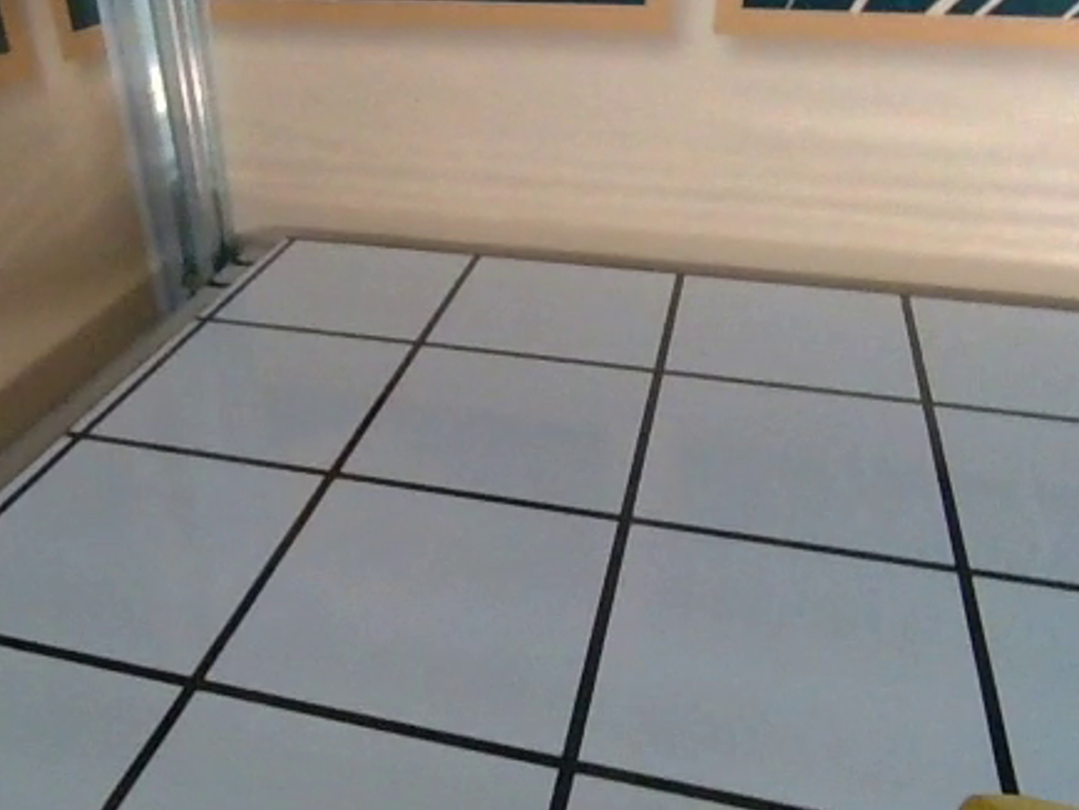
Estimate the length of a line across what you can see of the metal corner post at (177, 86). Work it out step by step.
True size: about 4.9 cm
Edges: (118, 98), (213, 79)
Size in the image = sqrt((213 - 118)^2 + (98 - 79)^2) = 97 px
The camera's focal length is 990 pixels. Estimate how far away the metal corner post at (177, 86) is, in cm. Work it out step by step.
Distance from the camera = focal length * true size / size in the image = 990 * 4.9 / 97 = 50.0 cm
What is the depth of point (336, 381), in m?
0.389
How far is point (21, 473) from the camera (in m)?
0.347
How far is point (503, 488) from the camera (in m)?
0.327
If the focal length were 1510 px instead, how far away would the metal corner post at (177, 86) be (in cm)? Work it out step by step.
Distance from the camera = focal length * true size / size in the image = 1510 * 4.9 / 97 = 76.3 cm
